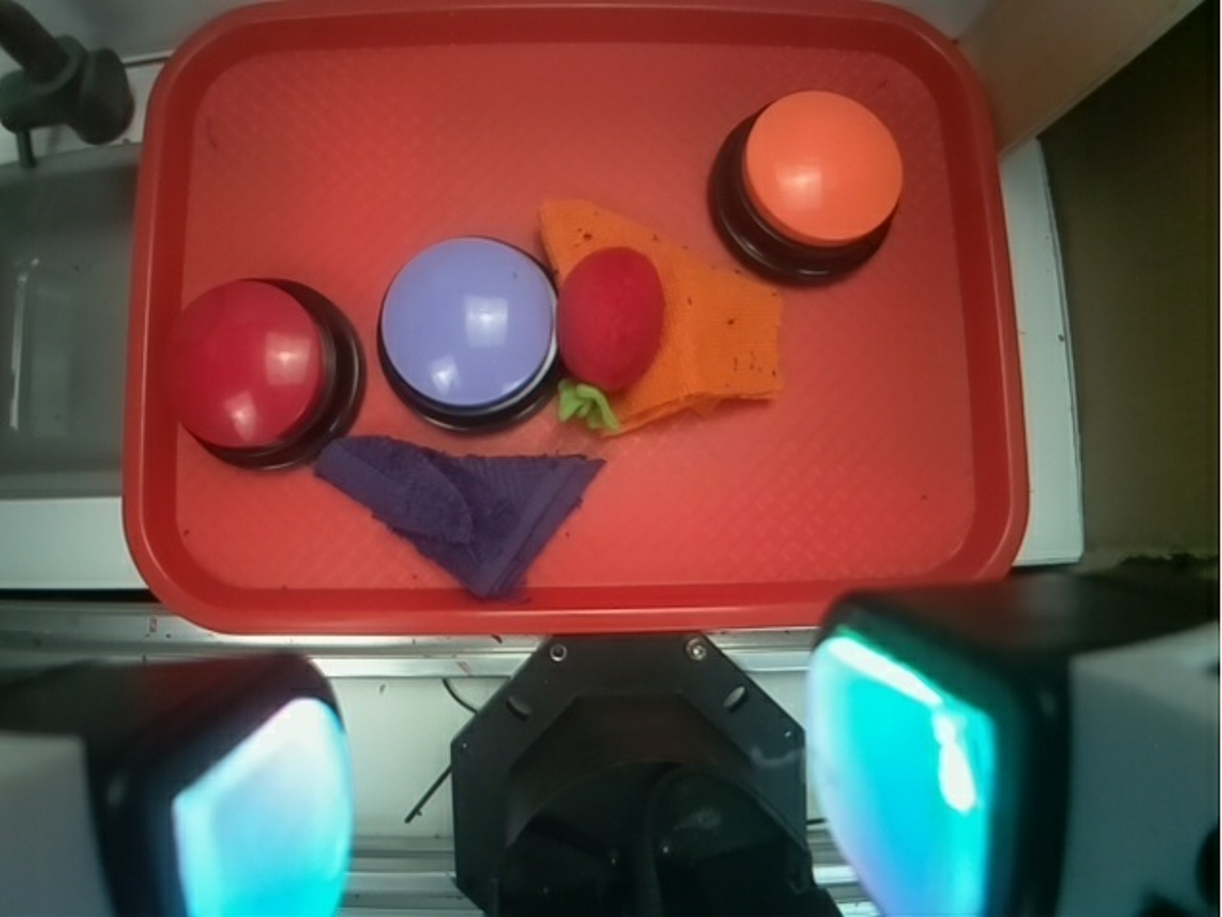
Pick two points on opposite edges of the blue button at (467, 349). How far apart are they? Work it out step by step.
Real size ≈ 7.9 cm
Edge pixels: (467, 237), (467, 425)
Apparent size = 425 - 237 = 188 px
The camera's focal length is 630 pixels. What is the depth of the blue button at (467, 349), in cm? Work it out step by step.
Depth = focal length × real size / apparent size = 630 × 7.9 / 188 = 26.5 cm
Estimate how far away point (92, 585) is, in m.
0.283
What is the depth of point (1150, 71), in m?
0.234
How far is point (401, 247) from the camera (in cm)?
29.6
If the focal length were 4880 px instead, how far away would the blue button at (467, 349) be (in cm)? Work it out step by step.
Depth = focal length × real size / apparent size = 4880 × 7.9 / 188 = 205.1 cm
